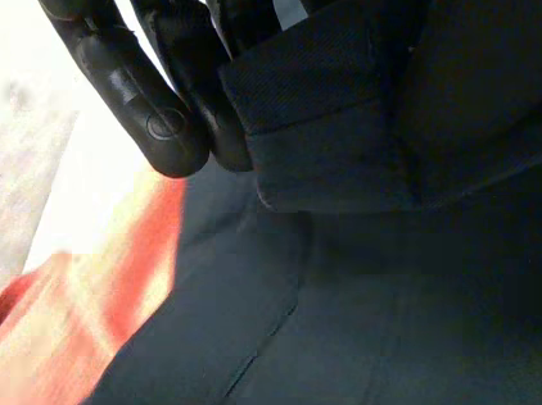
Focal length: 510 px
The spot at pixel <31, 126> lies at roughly 59cm from the camera.
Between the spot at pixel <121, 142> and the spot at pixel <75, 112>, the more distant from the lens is the spot at pixel <75, 112>.
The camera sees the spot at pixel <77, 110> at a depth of 63cm.
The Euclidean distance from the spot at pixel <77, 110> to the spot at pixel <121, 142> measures 21cm.
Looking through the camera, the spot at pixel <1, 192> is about 56cm away.
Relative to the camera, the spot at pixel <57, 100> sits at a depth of 62cm.
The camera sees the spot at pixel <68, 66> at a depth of 63cm.
